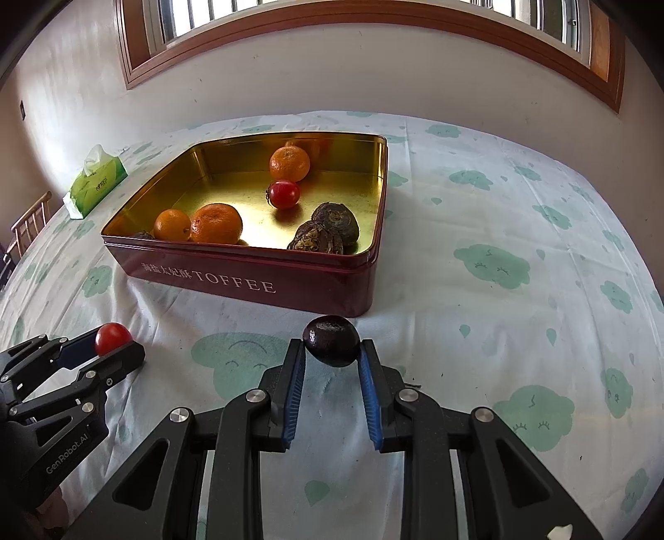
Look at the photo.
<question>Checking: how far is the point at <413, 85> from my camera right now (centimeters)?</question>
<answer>Depth: 43.6 centimeters.</answer>
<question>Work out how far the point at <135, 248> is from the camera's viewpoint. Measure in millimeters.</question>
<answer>Close to 146 millimeters.</answer>
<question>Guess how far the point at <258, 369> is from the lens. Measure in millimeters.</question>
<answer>Its depth is about 137 millimeters.</answer>
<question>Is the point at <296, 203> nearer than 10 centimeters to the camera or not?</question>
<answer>no</answer>
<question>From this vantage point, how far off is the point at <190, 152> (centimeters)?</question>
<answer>It's about 25.3 centimeters away.</answer>
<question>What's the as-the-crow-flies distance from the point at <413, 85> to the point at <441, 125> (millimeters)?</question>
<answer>Close to 167 millimeters.</answer>
